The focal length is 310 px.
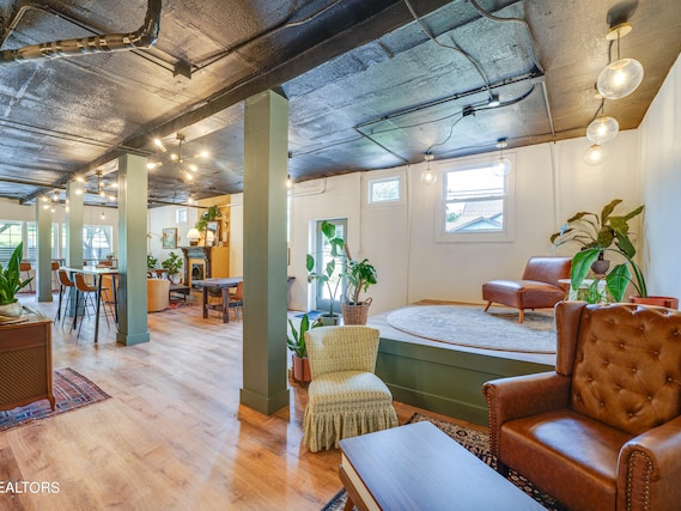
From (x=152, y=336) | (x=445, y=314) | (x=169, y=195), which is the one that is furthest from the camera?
(x=169, y=195)

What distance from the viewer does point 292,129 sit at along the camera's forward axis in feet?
13.2

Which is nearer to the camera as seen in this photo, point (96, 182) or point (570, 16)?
point (570, 16)

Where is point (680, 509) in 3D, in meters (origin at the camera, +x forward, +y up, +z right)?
(1.23, -0.98, 1.31)

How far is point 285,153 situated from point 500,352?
2396 mm

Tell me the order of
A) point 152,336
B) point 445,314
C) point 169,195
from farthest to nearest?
point 169,195
point 152,336
point 445,314

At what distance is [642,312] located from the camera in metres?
1.72

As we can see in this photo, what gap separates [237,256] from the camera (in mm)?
8326

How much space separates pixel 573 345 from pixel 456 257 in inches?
131

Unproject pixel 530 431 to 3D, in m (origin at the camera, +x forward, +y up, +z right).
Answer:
(1.57, -0.88, 0.94)

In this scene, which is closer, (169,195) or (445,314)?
(445,314)

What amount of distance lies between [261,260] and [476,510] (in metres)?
2.10

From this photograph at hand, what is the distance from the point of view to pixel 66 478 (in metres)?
1.81

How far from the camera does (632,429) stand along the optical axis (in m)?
1.56

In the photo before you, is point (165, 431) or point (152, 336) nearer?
point (165, 431)

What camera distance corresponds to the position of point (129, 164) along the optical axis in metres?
4.31

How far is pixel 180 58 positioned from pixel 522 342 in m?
3.72

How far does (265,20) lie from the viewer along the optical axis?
6.91ft

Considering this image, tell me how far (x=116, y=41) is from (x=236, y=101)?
1.04 m

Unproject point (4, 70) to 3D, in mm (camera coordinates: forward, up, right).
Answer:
(2643, 1597, -2899)

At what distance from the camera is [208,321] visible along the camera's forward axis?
5.94 m

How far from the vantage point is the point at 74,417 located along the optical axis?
8.12 ft

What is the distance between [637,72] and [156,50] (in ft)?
10.7
